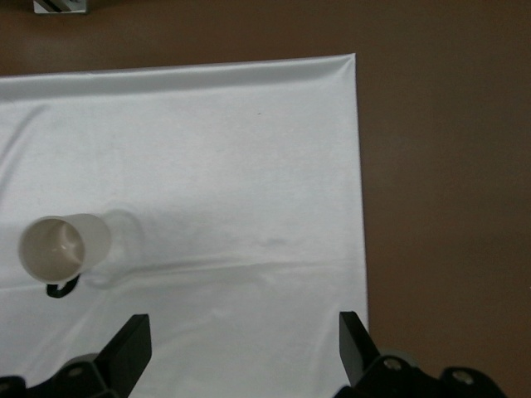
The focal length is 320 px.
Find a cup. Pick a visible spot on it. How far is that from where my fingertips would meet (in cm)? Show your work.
Where the fingertips would meet: at (246, 317), depth ≈ 16.4 cm
Cup: at (60, 248), depth ≈ 52.3 cm
Forward = object depth − fingertip depth = 52.3 − 16.4 = 35.9 cm
Right of the fingertips ≈ -33.0 cm
Down from the fingertips ≈ 1.9 cm
Total distance = √(forward² + right² + down²) = √(35.9² + (-33.0)² + 1.9²) = 48.8 cm
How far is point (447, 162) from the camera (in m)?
0.530
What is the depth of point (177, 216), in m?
0.526
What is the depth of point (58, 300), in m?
0.531
